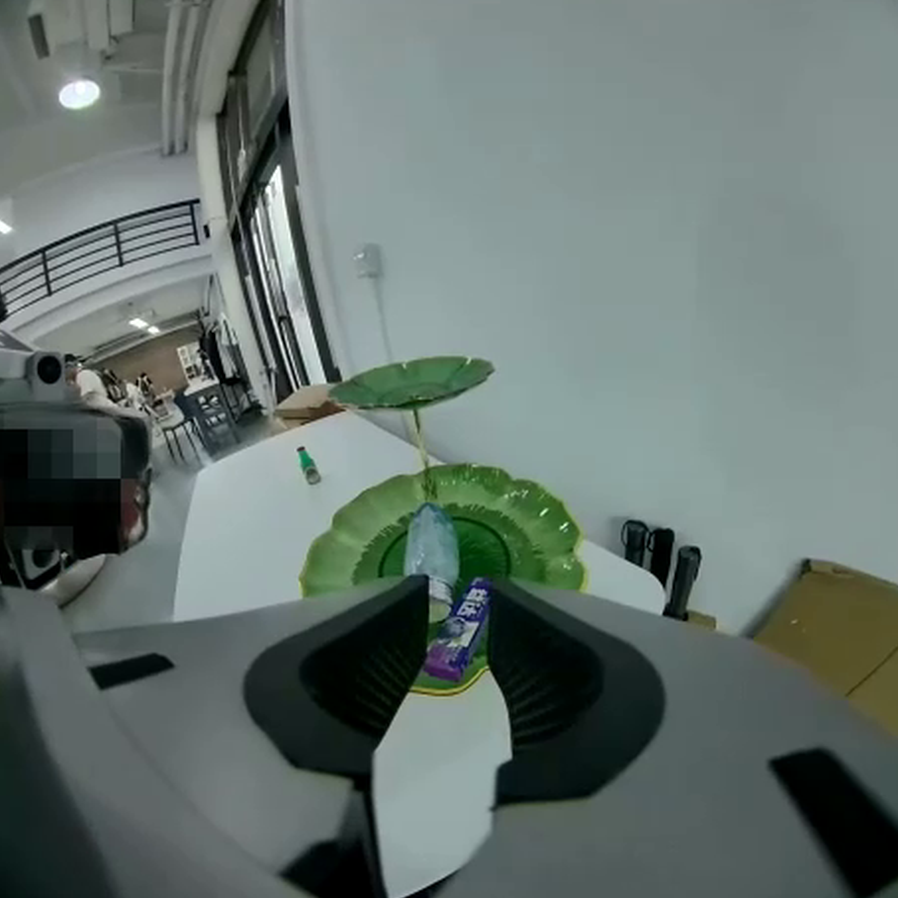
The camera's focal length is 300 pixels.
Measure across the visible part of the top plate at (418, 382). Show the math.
Real size ≈ 16.5 cm
Opposite edges: (333, 399), (492, 369)
Size in the image = √((492 − 333)² + (399 − 369)²) = 162 px
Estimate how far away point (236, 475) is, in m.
0.77
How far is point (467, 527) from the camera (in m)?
0.25
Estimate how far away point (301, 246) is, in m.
1.72
